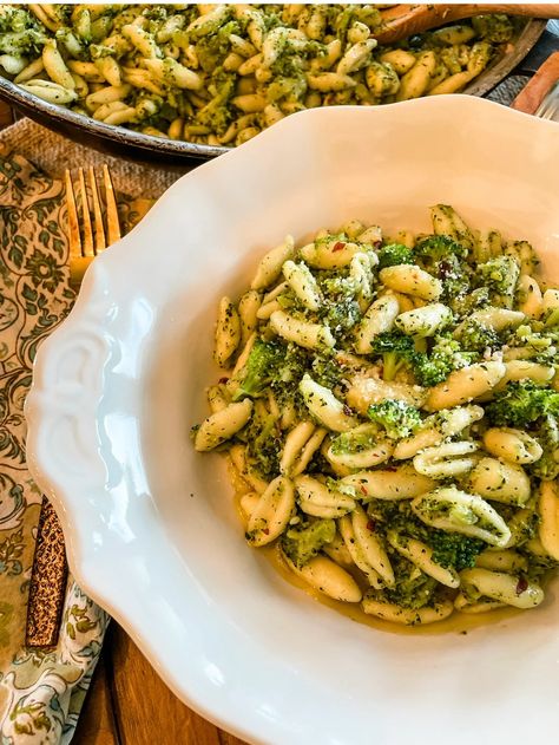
(1) How long would a straight line from the metal utensil @ 50,530 to the spot at 444,191 be? Reply in plain English.
Solution: Roughly 0.217 metres in a straight line.
(2) Assess if the metal utensil @ 50,530 is at a larger distance from the camera than the spot at 60,6. (yes/no)
Solution: No.
(3) How far is the fork tine @ 86,217 from me, looking through this camera? Reply in plain English.
Solution: 0.558 metres, roughly.
(4) depth of the broccoli floret @ 445,263
Reply in plain English.
Solution: That's 0.470 metres.
(5) What depth would a depth sensor at the camera report for the spot at 444,191? Reply in plain English.
Solution: About 0.499 metres.
(6) i need the depth for the spot at 296,415
Reply in plain English.
Solution: About 0.450 metres.
